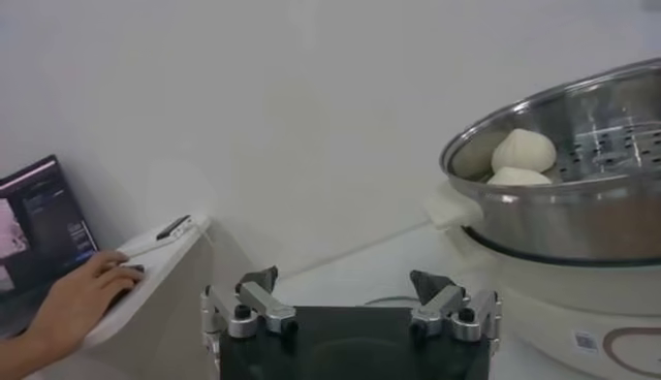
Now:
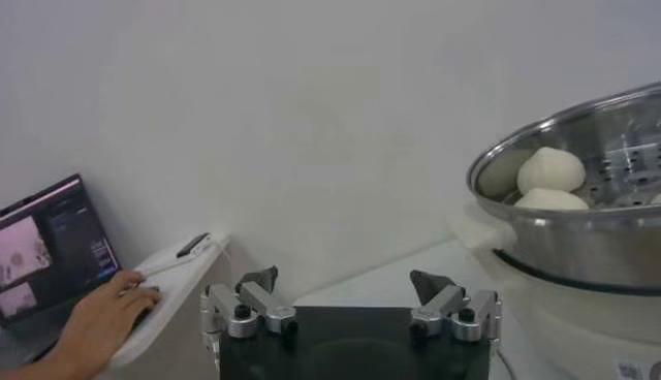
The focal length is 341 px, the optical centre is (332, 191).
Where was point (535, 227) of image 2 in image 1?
[502, 204]
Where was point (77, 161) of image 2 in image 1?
[53, 142]
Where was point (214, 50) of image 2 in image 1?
[193, 29]
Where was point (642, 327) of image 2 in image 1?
[596, 298]
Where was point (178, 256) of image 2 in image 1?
[158, 238]
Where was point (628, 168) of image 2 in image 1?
[596, 150]
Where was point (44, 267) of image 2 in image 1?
[21, 251]
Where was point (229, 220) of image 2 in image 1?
[211, 203]
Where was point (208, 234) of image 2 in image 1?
[189, 217]
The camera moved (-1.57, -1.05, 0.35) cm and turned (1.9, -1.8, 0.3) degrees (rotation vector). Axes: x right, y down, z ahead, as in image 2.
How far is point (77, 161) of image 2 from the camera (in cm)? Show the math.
Match in image 1: (53, 142)
Lens distortion: small
Corrected for the turn = (53, 142) rotated by (-1.9, 1.8, -0.3) degrees = (71, 156)
Parallax in x = 71 - 77 = -6 px, too small to triangulate
Depth ≈ 71.7 cm
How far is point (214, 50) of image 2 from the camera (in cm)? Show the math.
Match in image 1: (193, 29)
Lens distortion: small
Corrected for the turn = (193, 29) rotated by (-1.9, 1.8, -0.3) degrees = (206, 45)
Parallax in x = 206 - 214 = -8 px, too small to triangulate
Depth ≈ 63.3 cm
